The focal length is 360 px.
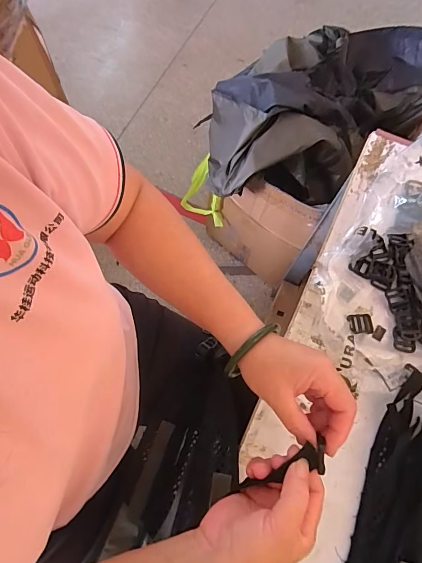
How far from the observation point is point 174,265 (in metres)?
0.357

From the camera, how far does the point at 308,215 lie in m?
0.859

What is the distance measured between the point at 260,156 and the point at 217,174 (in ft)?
0.454

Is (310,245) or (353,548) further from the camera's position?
(310,245)

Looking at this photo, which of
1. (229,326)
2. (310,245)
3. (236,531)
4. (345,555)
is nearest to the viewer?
(236,531)

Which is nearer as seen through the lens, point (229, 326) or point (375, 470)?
point (229, 326)

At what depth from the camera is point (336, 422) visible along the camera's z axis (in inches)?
12.29

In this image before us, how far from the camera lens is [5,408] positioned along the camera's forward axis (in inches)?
8.60

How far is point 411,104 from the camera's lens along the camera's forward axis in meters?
0.976

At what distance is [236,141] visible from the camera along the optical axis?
2.693 ft

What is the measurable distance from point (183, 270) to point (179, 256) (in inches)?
0.55

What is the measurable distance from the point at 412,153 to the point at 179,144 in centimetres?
106.4

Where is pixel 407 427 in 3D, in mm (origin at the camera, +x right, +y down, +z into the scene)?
(232, 174, 437)

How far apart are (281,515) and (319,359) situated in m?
0.127

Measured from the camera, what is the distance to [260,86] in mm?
805

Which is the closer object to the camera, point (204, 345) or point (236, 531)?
point (236, 531)

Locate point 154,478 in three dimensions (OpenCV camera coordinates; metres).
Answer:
(-0.079, 0.271, 0.490)

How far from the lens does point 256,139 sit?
79.4cm

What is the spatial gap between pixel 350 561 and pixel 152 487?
9.84 inches

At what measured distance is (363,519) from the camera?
0.412m

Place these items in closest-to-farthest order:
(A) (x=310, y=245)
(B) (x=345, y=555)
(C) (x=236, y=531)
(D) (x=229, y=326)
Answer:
(C) (x=236, y=531)
(D) (x=229, y=326)
(B) (x=345, y=555)
(A) (x=310, y=245)

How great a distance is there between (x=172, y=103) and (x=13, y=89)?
148.2 centimetres

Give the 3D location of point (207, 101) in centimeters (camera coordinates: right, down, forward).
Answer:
(-2.0, -75.1, 152.9)
